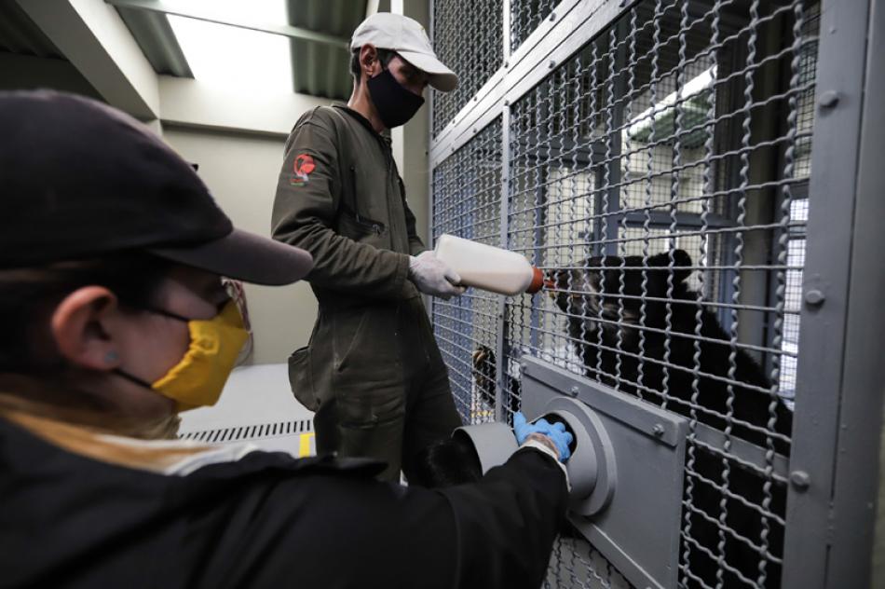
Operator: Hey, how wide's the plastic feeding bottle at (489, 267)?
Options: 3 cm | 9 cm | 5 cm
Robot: 9 cm
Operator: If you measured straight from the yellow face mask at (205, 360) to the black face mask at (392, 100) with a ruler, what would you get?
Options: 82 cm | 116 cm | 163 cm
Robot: 82 cm
